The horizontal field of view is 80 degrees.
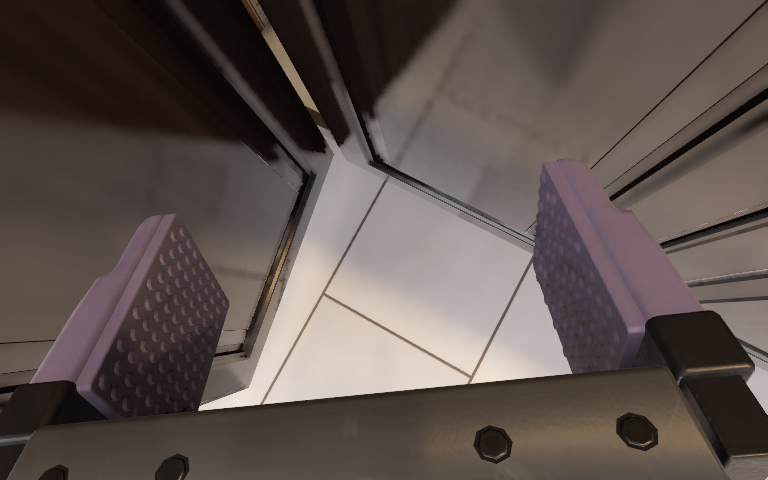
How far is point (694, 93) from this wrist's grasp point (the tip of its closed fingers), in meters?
0.204

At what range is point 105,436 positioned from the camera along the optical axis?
0.224 ft

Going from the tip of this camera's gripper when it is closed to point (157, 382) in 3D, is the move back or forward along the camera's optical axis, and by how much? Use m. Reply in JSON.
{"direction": "back", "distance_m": 0.027}

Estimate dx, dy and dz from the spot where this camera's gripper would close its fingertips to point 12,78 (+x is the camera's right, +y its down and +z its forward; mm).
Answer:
(-181, -81, 99)

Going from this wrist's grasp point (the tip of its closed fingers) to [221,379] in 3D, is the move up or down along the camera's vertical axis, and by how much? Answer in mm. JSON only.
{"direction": "down", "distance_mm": 179}

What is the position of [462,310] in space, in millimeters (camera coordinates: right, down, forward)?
(132, 119, 775)

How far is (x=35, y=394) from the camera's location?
82 millimetres

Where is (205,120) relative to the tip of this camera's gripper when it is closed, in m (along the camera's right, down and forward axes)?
(-0.148, -0.102, 0.262)

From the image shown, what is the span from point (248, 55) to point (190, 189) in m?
0.135

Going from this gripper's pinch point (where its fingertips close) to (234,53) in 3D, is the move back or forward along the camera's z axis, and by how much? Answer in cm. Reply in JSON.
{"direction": "forward", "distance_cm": 27.1}

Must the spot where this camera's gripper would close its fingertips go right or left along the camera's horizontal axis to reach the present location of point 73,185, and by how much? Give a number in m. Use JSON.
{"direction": "left", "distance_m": 0.187}

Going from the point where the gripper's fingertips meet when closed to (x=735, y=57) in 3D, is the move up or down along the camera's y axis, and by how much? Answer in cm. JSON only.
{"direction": "up", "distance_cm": 7.9}

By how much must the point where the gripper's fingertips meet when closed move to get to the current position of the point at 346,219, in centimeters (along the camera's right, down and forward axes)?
(-6.2, -3.7, 69.2)

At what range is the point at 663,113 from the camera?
25.7 cm

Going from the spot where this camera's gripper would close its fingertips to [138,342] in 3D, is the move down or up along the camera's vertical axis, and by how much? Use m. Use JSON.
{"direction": "down", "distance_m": 0.022}

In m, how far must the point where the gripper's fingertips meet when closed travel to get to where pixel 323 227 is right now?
0.702

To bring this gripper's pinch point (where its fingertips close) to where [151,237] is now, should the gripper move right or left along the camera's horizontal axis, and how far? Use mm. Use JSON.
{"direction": "left", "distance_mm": 53}

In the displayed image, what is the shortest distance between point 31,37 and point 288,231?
0.458 m

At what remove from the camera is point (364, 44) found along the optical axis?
35.1cm

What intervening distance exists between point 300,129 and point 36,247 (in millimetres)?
363
